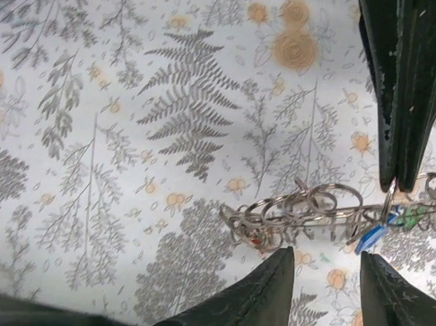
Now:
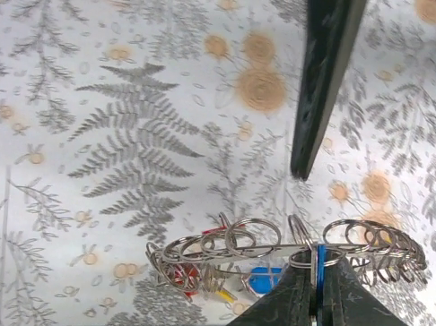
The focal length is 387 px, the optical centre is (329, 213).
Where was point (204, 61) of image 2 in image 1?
[247, 26]
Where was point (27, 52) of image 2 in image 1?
[111, 24]
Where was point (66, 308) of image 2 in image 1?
[132, 225]
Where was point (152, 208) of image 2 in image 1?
[198, 150]
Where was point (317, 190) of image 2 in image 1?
[339, 140]
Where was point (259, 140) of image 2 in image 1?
[290, 94]
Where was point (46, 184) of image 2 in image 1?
[120, 129]
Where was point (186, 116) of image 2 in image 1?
[229, 74]
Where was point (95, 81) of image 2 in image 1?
[159, 46]
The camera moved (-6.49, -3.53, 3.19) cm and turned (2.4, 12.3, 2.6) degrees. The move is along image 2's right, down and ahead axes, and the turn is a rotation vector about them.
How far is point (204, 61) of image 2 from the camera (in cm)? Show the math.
In image 1: (247, 26)
Lens distortion: small
Without the rotation = (247, 26) rotated by (-2.4, -12.3, -2.6) degrees = (148, 39)
Shift in x = 148 - 204 = -56 px
Pixels from centre = 148 - 329 = -181 px
Depth = (focal length * move right - pixels from centre * move ahead) / shift = (387 * (-6.49) - (-181) * 3.19) / (-56) = (-2511.63 - (-577.39)) / (-56) = -1934.24 / (-56) = 34.5 cm
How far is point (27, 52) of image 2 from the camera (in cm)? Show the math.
In image 1: (111, 24)
Lens distortion: too large to triangulate
Depth ~ 30.4 cm
